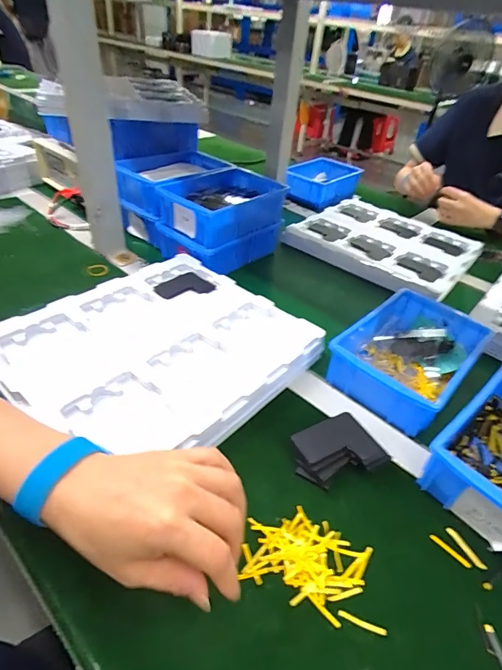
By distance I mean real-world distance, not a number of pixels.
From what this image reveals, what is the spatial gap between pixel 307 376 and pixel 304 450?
133 mm

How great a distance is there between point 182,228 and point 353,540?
19.37 inches

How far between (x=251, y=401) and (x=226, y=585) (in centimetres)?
19.7

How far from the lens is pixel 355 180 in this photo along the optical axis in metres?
0.987

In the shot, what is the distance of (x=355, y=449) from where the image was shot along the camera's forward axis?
0.377m

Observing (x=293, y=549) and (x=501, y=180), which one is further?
(x=501, y=180)

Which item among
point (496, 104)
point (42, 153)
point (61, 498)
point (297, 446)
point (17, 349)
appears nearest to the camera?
point (61, 498)

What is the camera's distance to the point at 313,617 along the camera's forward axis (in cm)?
28.8

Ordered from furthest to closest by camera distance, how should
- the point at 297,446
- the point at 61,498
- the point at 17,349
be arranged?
the point at 17,349 > the point at 297,446 > the point at 61,498

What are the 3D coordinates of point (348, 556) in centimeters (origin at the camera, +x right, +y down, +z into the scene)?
(8.3, 18.7, 32.4)

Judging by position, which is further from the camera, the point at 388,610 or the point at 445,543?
the point at 445,543

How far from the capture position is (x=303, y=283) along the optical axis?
2.231 ft

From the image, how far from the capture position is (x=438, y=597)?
30.7 cm

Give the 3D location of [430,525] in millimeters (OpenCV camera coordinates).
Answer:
(165, 175, 352)

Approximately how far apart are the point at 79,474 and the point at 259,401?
0.220 meters

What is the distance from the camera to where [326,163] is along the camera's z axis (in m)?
1.051

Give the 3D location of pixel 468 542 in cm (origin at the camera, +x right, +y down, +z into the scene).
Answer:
(19.5, 18.6, 34.4)

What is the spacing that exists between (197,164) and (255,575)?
0.731 meters

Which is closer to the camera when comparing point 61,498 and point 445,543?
point 61,498

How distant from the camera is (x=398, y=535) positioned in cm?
34.3

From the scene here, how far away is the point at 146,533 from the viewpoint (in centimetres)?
22.1

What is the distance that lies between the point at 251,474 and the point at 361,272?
1.469 ft

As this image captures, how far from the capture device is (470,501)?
341 millimetres
